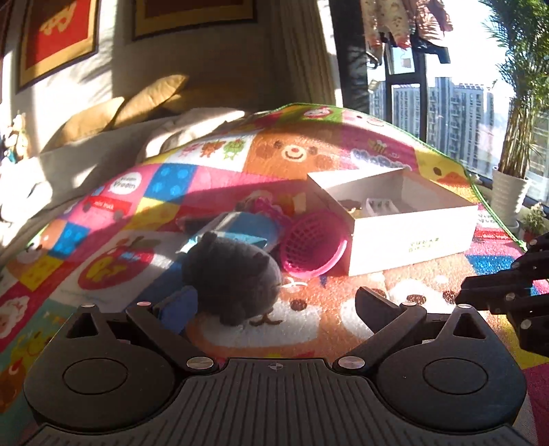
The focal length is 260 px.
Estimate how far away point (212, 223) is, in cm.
32.4
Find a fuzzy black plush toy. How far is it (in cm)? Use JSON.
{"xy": [237, 281], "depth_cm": 19.9}
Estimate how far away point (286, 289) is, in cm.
26.0
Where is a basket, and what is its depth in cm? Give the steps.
Position in the image: (315, 242)
Opposite edges: (287, 271), (340, 218)
Span in pixels = √((340 − 287)² + (271 − 218)²) = 75 px
True span ≈ 8.3 cm
Distance from the camera = focal length × true span / span in pixels = 260 × 8.3 / 75 = 28.8 cm
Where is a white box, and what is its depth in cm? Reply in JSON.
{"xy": [435, 223], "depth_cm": 26.0}
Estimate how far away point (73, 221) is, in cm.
45.8
